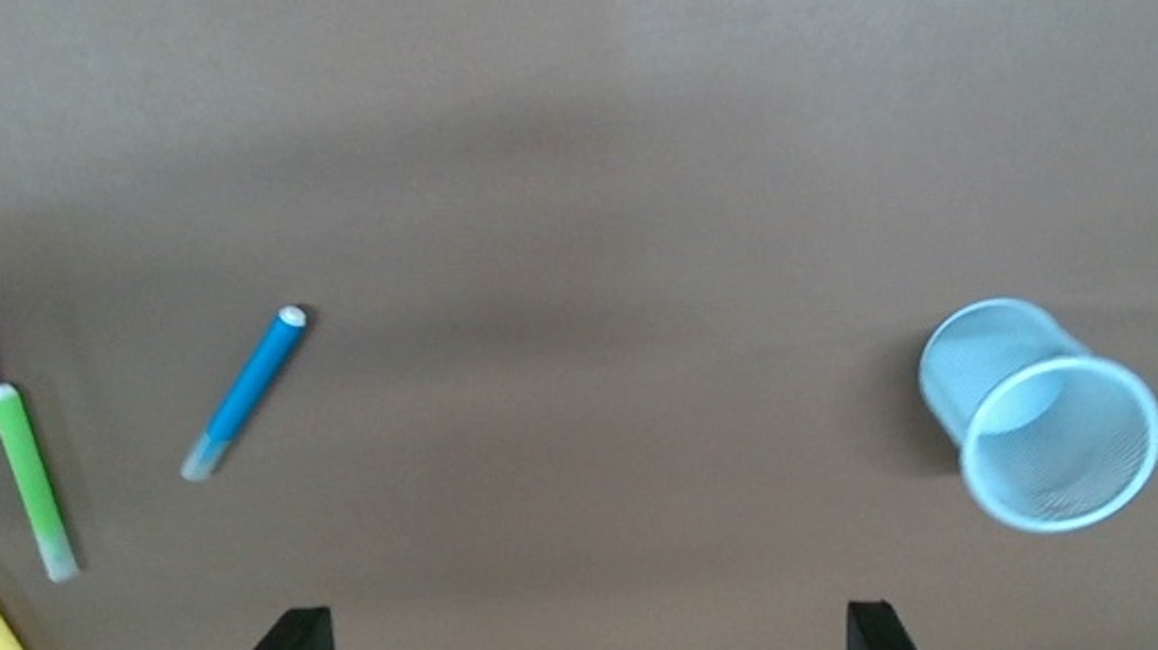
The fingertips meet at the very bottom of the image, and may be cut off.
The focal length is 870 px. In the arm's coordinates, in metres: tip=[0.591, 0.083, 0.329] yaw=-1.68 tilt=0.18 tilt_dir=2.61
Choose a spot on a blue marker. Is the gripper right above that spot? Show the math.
Blue marker: at (248, 390)
Going straight down, the gripper lands at: (670, 245)
Offset right in the image ~ -0.247 m
Offset up in the image ~ -0.084 m
Image right, in the arm's axes = (cos(yaw), sin(yaw)) = (cos(-1.68), sin(-1.68)) = (-0.109, -0.994)
Image up, in the arm's axes = (-sin(yaw), cos(yaw)) = (0.994, -0.109)
Move = offset right * image right + offset up * image up = -0.247 * (-0.109, -0.994) + (-0.084) * (0.994, -0.109) = (-0.057, 0.255) m
Target = tip + move = (0.591, 0.083) + (-0.057, 0.255) = (0.534, 0.338) m
Length of the move = sqrt((-0.057)**2 + 0.255**2) = 0.261 m
Lined up (within 0.02 m)? 0.261 >= 0.02, so no
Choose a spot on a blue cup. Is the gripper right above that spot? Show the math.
Blue cup: at (1044, 414)
Going straight down, the gripper lands at: (670, 245)
Offset right in the image ~ 0.211 m
Offset up in the image ~ -0.094 m
Image right, in the arm's axes = (cos(yaw), sin(yaw)) = (cos(-1.68), sin(-1.68)) = (-0.109, -0.994)
Image up, in the arm's axes = (-sin(yaw), cos(yaw)) = (0.994, -0.109)
Move = offset right * image right + offset up * image up = 0.211 * (-0.109, -0.994) + (-0.094) * (0.994, -0.109) = (-0.116, -0.199) m
Target = tip + move = (0.591, 0.083) + (-0.116, -0.199) = (0.475, -0.116) m
Length of the move = sqrt((-0.116)**2 + (-0.199)**2) = 0.230 m
Lined up (within 0.02 m)? 0.230 >= 0.02, so no
